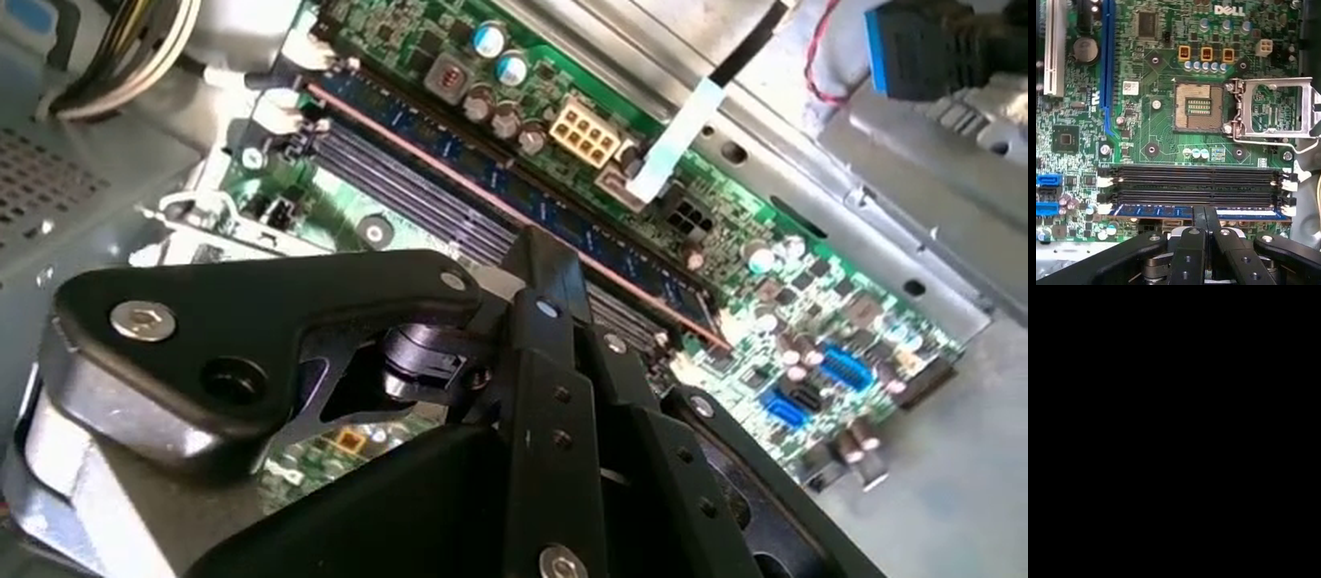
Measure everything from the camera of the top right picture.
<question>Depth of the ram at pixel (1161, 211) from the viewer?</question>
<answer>196 millimetres</answer>
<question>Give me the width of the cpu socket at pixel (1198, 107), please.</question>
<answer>40 millimetres</answer>
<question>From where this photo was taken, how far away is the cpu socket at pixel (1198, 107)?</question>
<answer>211 millimetres</answer>
